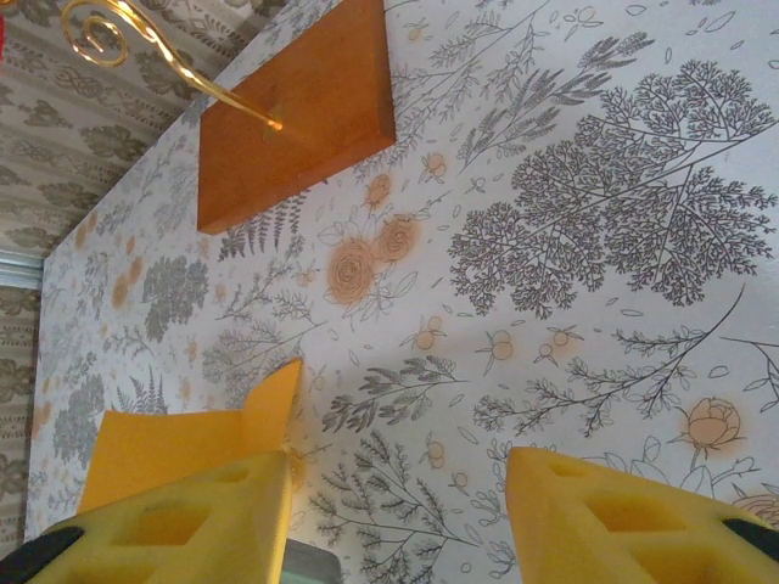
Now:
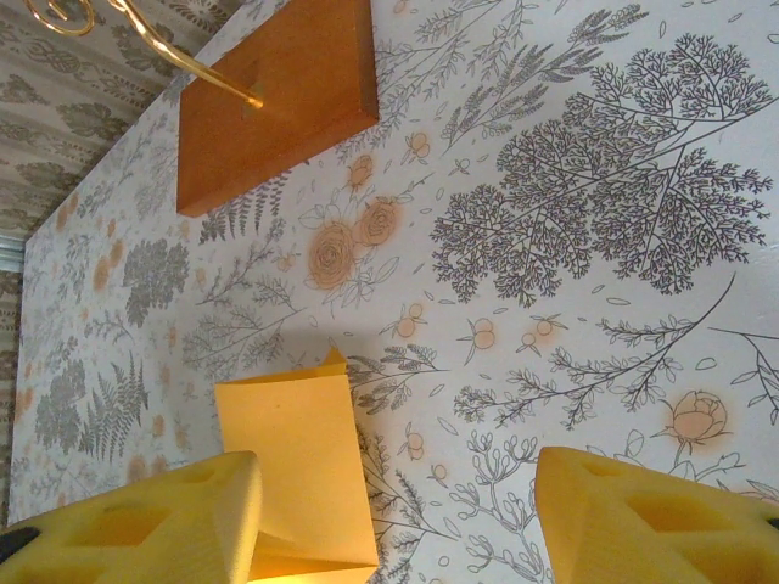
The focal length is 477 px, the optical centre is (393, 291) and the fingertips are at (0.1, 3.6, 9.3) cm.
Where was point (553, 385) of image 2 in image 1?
[570, 393]
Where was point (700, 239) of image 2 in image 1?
[710, 252]
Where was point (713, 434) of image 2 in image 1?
[728, 440]
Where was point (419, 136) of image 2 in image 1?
[435, 157]
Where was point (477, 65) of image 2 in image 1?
[491, 88]
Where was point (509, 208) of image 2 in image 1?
[524, 225]
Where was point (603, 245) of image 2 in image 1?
[616, 259]
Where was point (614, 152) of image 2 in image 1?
[624, 171]
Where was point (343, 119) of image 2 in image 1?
[361, 141]
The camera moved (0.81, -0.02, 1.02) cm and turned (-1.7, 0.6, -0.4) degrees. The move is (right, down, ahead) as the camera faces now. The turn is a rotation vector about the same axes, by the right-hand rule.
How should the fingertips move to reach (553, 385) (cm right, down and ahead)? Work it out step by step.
Same point in image 1: (570, 393)
Lens distortion: small
Corrected for the turn = (570, 393) rotated by (1.7, -0.6, 0.4) degrees = (563, 379)
Shift in x = 563 - 553 = 10 px
Pixels from centre = 563 - 393 = 170 px
Depth = (focal length * move right - pixels from centre * move ahead) / shift = (477 * 0.81 - 170 * 1.02) / 10 = (386.37 - 173.4) / 10 = 212.97 / 10 = 21.3 cm
Right of the camera = (x - centre x) * depth / focal length = (553 - 393) * 21.3 / 477 = 7.1 cm
Down from the camera = (y - centre y) * depth / focal length = (385 - 291) * 21.3 / 477 = 4.2 cm
From the fingertips = (right, down, depth) - fingertips = (7.1, 4.2, 21.3) - (0.1, 3.6, 9.3) = (7.0, 0.6, 12.0) cm
Would the fingertips close on that exact spot? no
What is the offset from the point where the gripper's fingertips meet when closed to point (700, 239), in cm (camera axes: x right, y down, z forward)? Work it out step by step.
Same point in image 1: (710, 252)
Lens distortion: small
Corrected for the turn = (710, 252) rotated by (1.7, -0.6, 0.4) degrees = (704, 240)
Shift in x = 704 - 700 = 4 px, too small to triangulate
Depth by eye: about 18.2 cm
Right of the camera: about 11.9 cm
Down from the camera: about -2.0 cm
From the fingertips = (right, down, depth) - fingertips = (11.9, -2.0, 18.2) - (0.1, 3.6, 9.3) = (11.8, -5.6, 8.9) cm
Would the fingertips close on that exact spot? no
